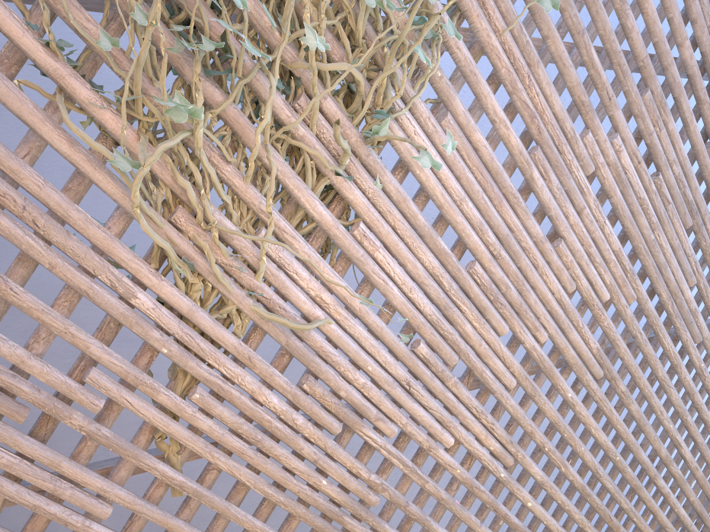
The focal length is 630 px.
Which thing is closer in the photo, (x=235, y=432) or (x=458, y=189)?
(x=235, y=432)

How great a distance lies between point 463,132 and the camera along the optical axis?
1.60 metres

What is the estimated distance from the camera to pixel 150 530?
2.48 meters

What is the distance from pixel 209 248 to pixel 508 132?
31.0 inches

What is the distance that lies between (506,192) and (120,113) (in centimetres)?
87

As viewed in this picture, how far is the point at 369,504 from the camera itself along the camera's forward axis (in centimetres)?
141

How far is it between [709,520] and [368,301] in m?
2.00

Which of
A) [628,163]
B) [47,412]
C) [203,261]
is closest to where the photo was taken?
[47,412]

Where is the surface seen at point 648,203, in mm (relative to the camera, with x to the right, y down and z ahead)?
(828, -162, 1964)

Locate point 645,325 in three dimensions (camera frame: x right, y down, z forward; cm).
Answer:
(95, 18, 212)

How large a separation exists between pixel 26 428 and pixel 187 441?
148cm

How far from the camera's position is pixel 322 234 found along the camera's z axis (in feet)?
4.70

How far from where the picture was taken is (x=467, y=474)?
1580 millimetres

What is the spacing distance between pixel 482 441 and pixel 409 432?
0.84ft

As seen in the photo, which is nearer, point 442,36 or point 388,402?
point 388,402

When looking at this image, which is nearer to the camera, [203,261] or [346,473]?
[203,261]

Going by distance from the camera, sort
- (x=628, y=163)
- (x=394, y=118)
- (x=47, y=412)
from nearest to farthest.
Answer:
(x=47, y=412), (x=394, y=118), (x=628, y=163)

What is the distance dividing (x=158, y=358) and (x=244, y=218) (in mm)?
1447

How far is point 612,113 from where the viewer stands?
1.87 meters

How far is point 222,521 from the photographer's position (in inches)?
49.5

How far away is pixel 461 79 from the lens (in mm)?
1651

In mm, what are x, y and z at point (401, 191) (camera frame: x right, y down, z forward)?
(97, -142, 1474)

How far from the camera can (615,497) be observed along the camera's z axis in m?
1.96
